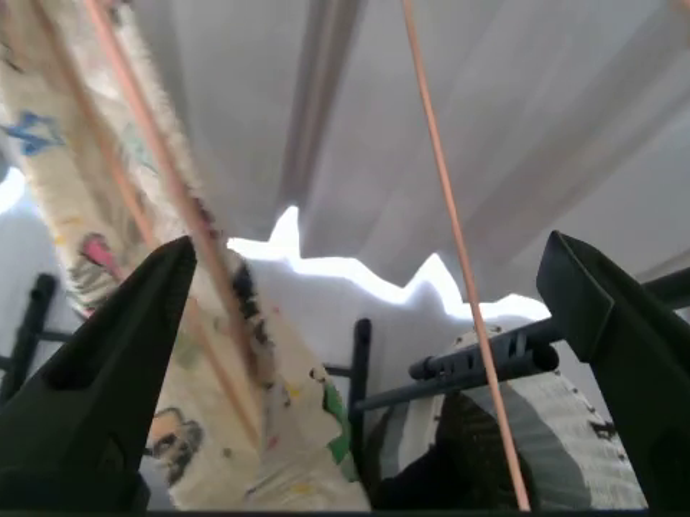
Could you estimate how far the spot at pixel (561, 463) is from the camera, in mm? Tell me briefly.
The spot at pixel (561, 463) sits about 811 mm away.

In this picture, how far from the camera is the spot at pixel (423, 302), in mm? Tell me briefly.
About 1130 mm.

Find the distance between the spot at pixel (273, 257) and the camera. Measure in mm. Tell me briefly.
1075 mm.

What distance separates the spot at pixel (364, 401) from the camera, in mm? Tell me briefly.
The spot at pixel (364, 401) sits about 910 mm away.

